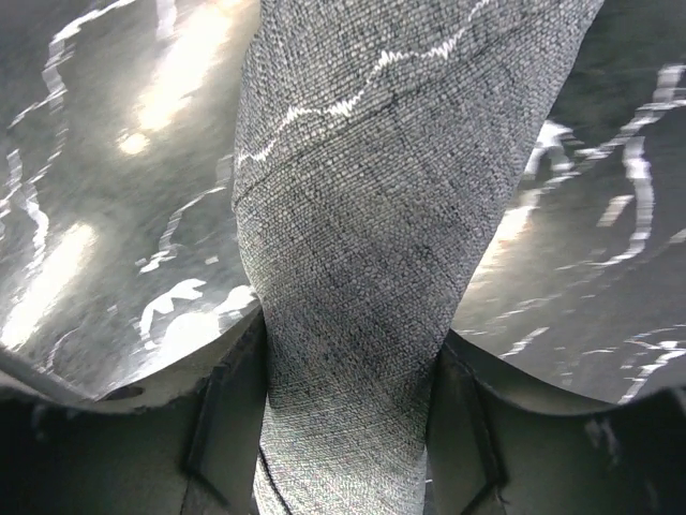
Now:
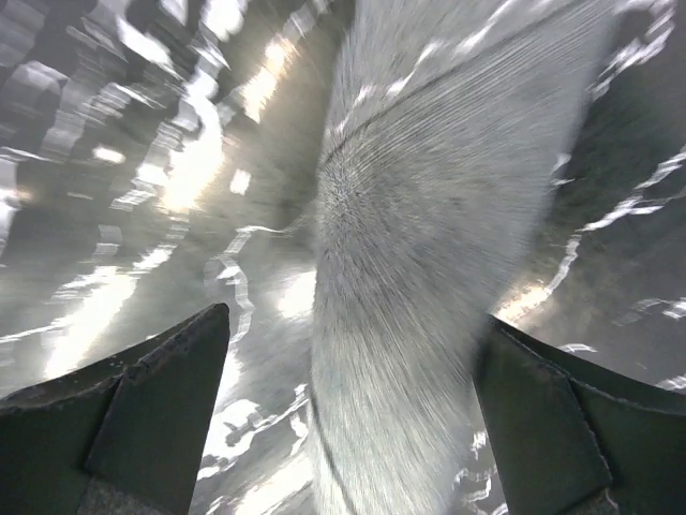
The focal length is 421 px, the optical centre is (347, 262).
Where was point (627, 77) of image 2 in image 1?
out of view
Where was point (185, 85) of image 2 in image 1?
out of view
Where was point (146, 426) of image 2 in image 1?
on the gripper
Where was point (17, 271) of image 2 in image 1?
out of view
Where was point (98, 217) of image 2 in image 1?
out of view
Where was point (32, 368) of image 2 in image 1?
[128, 94]
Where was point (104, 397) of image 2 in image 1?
on the gripper
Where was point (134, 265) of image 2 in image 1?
out of view
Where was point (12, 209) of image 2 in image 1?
out of view
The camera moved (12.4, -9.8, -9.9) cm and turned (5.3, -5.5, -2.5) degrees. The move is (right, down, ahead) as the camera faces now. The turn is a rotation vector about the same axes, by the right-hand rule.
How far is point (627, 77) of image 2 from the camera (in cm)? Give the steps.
In image 1: out of view, so can't triangulate
Estimated depth ≈ 13.7 cm
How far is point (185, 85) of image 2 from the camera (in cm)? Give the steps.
In image 1: out of view, so can't triangulate
Estimated depth ≈ 16.0 cm
